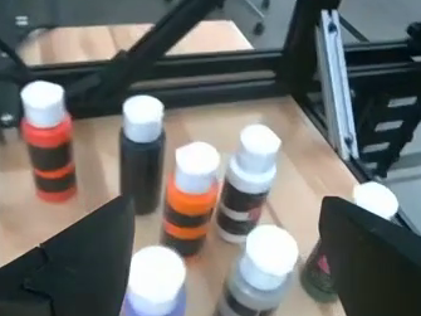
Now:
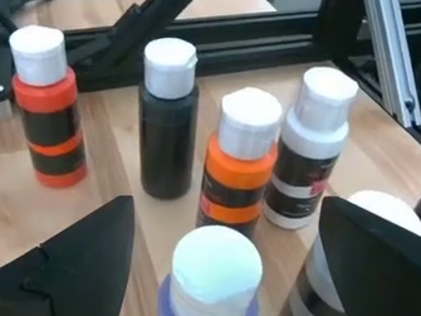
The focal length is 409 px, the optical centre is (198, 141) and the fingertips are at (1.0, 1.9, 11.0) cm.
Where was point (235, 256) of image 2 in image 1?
[168, 269]
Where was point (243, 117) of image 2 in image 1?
[189, 167]
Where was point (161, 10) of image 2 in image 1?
[143, 59]
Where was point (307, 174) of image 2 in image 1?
[245, 203]
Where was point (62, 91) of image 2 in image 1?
[60, 131]
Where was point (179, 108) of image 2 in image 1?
[149, 149]
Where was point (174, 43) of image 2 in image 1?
[146, 100]
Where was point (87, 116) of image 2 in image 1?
[79, 141]
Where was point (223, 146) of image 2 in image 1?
[177, 185]
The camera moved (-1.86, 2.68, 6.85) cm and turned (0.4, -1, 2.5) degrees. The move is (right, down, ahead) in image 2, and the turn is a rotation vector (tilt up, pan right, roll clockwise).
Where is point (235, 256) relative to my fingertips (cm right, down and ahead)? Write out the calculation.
Match in image 1: (168, 269)
Lens distortion: small
Without the rotation = (168, 269) rotated by (-0.4, 1, -2.5) degrees = (181, 273)
Parallax in x = 181 - 235 = -54 px
Pixels from centre = 181 - 198 = -17 px
Depth = (focal length · move right - pixels from centre · move ahead) / parallax = (409 · (-1.86) - (-17) · 6.85) / (-54) = (-760.74 - (-116.45)) / (-54) = -644.29 / (-54) = 11.9 cm
Right of the camera = (x - centre x) · depth / focal length = (235 - 198) · 11.9 / 409 = 1.1 cm
Down from the camera = (y - centre y) · depth / focal length = (256 - 141) · 11.9 / 409 = 3.3 cm
From the fingertips = (right, down, depth) - fingertips = (1.1, 3.3, 11.9) - (1.0, 1.9, 11.0) = (0.1, 1.4, 0.9) cm
Is that point where the fingertips would close? maybe
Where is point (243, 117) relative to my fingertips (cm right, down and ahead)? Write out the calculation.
Match in image 1: (189, 167)
Lens distortion: small
Without the rotation = (189, 167) rotated by (-0.4, 1, -2.5) degrees = (197, 170)
Parallax in y = 170 - 117 = 53 px
Pixels from centre = 170 - 141 = 29 px
Depth = (focal length · move down - pixels from centre · move ahead) / parallax = (409 · 2.68 - 29 · 6.85) / 53 = (1096.12 - 198.65) / 53 = 897.47 / 53 = 16.9 cm
Right of the camera = (x - centre x) · depth / focal length = (243 - 198) · 16.9 / 409 = 1.9 cm
Down from the camera = (y - centre y) · depth / focal length = (117 - 141) · 16.9 / 409 = -1.0 cm
From the fingertips = (right, down, depth) - fingertips = (1.9, -1.0, 16.9) - (1.0, 1.9, 11.0) = (0.9, -2.9, 5.9) cm
Is that point where the fingertips would close? no
